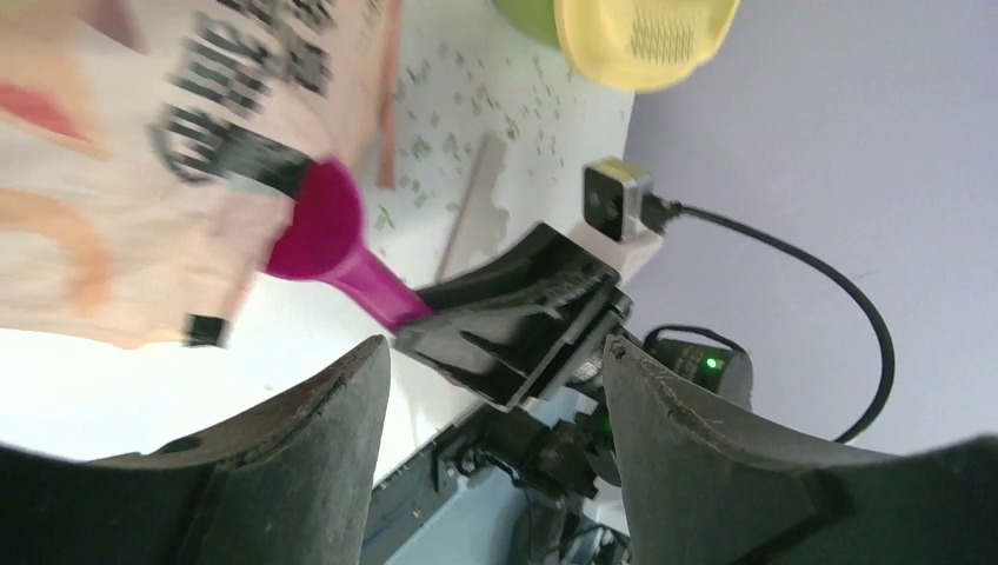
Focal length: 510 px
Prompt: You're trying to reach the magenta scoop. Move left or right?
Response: left

